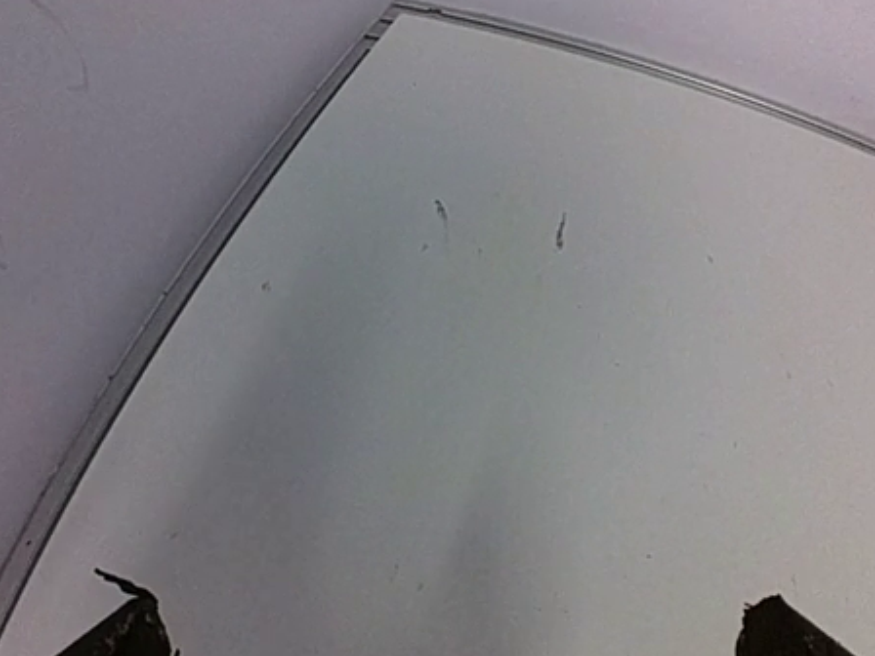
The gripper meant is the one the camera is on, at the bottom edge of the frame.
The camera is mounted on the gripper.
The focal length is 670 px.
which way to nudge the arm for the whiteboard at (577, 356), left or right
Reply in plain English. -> For the whiteboard at (577, 356), it's right.
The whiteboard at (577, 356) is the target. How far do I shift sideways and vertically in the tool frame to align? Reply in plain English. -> Move 2.0 in right and 2.5 in down.
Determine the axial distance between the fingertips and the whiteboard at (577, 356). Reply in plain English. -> Around 7.7 in forward.
